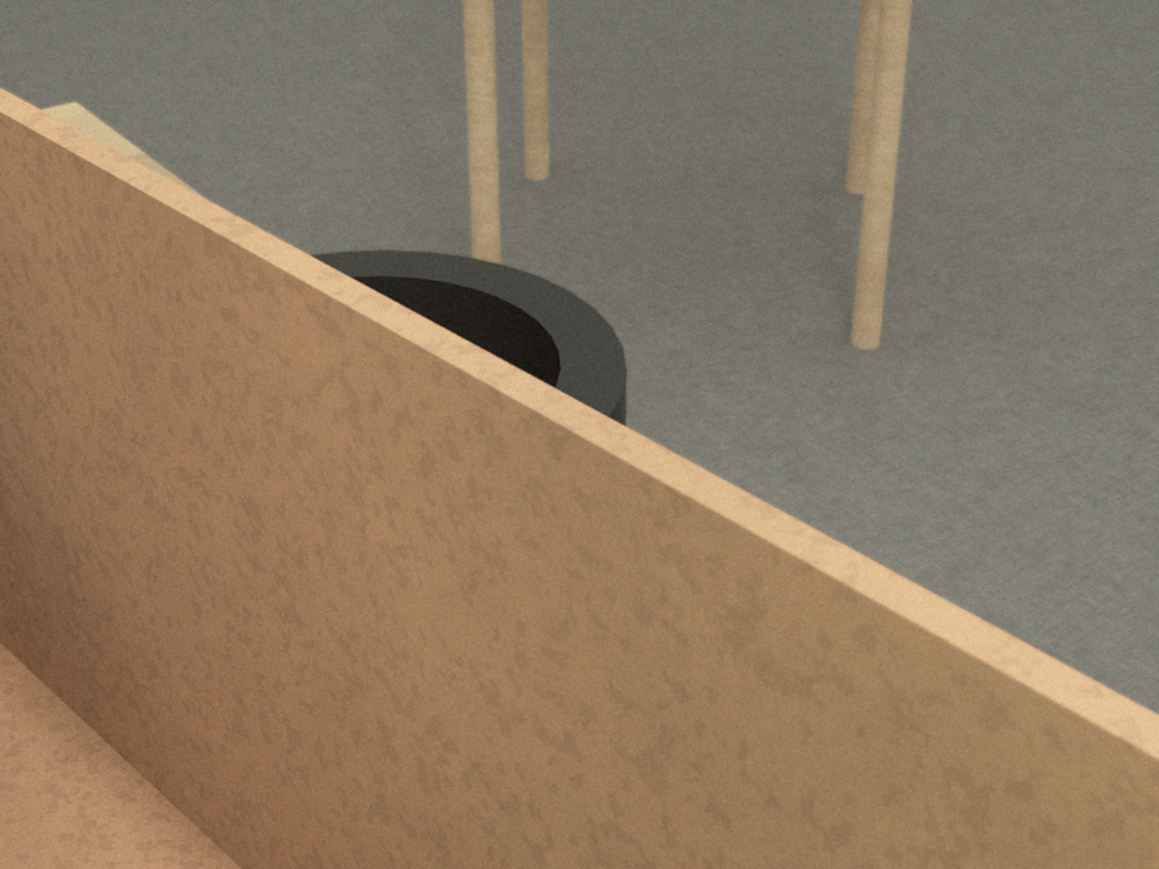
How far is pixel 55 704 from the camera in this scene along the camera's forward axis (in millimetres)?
328

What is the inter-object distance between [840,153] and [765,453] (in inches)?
28.05

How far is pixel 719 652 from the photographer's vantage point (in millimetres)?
178

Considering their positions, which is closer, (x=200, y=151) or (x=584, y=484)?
(x=584, y=484)

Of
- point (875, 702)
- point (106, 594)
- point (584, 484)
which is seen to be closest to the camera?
point (875, 702)

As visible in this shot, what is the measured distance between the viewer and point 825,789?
0.173 meters

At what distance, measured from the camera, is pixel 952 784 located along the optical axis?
0.160 metres

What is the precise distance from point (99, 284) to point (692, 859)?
118 millimetres

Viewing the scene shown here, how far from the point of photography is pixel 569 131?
230.0cm

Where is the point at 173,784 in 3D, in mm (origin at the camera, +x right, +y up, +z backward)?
(-67, -58, -302)

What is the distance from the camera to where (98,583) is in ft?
0.967

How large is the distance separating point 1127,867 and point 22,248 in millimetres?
186

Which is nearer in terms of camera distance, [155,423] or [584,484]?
[584,484]

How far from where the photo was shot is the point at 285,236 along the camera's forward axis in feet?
6.688

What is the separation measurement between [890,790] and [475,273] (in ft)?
0.736

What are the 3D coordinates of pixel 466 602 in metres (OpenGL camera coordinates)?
(-0.013, -0.019, -0.210)

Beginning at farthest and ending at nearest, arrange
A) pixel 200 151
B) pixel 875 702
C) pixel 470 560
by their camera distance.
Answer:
pixel 200 151 → pixel 470 560 → pixel 875 702

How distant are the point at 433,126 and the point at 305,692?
83.14 inches

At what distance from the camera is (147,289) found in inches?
9.56

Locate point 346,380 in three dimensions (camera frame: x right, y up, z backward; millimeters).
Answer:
(-27, 6, -213)

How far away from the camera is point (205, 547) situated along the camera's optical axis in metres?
0.259

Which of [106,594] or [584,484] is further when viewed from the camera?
[106,594]

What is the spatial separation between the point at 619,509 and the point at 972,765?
4.4cm
